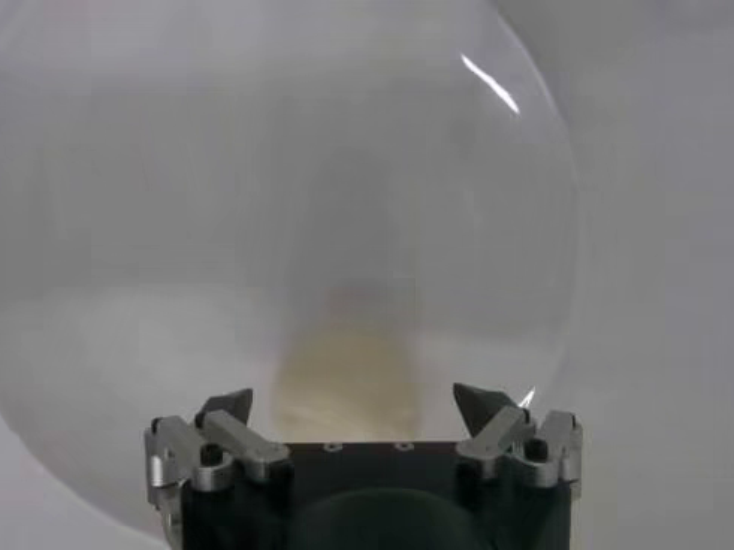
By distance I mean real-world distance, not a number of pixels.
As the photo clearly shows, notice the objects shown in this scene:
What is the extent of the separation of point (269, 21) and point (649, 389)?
31.2cm

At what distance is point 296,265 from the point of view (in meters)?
0.258

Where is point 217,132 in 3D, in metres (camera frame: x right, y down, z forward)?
(-0.075, -0.071, 0.242)

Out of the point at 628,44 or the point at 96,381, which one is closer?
the point at 96,381

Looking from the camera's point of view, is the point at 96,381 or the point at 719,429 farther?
the point at 719,429

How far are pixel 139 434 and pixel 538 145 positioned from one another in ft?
0.848

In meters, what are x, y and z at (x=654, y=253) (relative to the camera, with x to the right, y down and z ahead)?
(0.177, -0.013, 0.316)

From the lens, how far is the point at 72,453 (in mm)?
222

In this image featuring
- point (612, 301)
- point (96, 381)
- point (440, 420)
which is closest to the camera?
point (96, 381)

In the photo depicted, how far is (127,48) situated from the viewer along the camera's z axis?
0.730 ft

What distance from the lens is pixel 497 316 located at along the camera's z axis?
11.13 inches

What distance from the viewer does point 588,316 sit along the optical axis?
0.307 m

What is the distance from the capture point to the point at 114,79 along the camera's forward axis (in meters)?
0.224

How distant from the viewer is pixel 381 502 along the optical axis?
13.4 centimetres

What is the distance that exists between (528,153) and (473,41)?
0.066 meters

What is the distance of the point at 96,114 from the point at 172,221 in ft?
0.196

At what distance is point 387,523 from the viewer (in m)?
0.125
